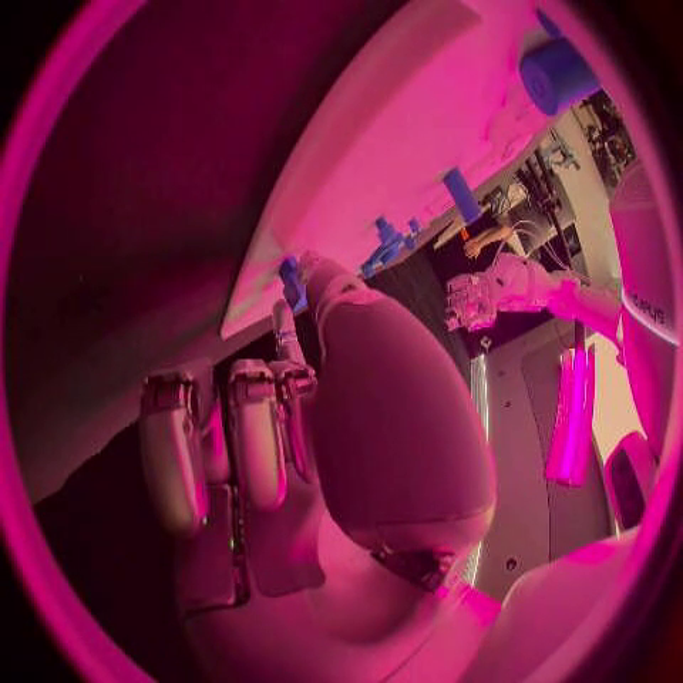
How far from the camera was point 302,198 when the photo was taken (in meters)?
0.066

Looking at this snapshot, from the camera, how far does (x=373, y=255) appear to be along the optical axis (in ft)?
0.877

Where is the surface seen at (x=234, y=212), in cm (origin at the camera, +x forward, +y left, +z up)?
(6.6, 4.1, 4.2)

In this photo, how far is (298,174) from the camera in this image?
62 millimetres

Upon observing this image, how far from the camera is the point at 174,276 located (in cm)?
6.7

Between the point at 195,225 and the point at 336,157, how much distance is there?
0.055 meters

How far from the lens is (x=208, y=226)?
0.062 metres

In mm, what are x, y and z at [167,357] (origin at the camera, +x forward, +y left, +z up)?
(118, 133, -11)

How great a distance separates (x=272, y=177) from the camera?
6.3cm

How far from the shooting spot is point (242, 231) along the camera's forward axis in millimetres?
78

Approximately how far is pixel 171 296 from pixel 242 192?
0.057 metres

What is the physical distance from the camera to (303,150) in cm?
5.6

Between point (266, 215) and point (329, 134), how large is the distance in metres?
0.040

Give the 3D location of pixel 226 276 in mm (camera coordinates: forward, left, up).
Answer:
(100, 63, 30)

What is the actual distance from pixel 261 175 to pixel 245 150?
1.3cm

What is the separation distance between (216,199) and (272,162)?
0.91 inches

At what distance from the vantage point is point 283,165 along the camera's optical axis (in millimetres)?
62
